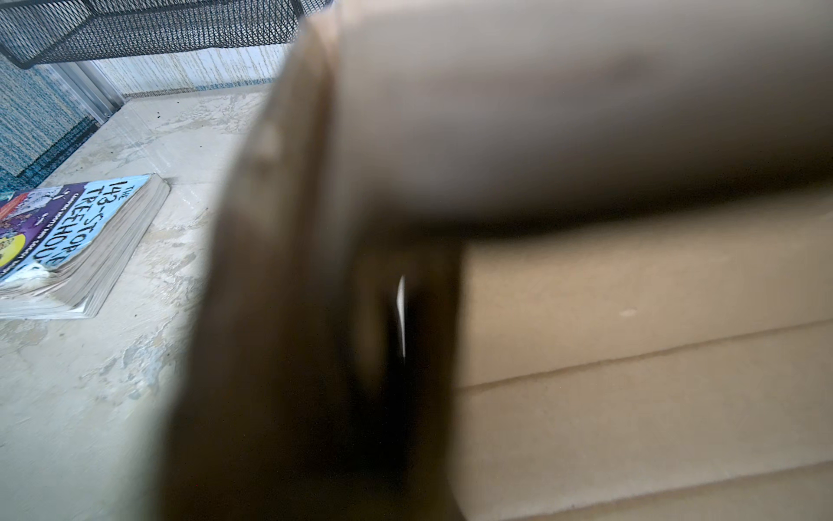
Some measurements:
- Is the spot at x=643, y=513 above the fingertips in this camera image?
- Nope.
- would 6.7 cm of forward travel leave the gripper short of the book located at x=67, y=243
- Yep.
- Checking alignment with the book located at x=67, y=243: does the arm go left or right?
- Left.
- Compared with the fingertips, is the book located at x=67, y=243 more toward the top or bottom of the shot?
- Top.
